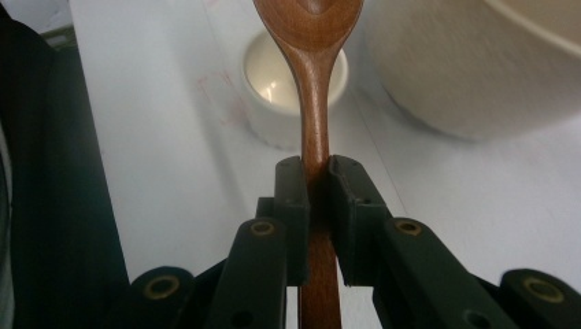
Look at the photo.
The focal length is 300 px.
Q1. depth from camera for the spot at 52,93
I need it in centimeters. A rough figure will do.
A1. I'd estimate 25 cm.

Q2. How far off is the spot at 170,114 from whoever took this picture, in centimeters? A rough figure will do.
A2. Close to 23 cm.

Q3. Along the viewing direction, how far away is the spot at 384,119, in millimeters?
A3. Close to 244 mm.

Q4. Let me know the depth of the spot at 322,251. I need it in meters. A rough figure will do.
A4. Depth: 0.09 m.

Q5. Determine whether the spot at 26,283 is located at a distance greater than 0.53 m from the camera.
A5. no

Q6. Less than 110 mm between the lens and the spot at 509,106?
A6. no

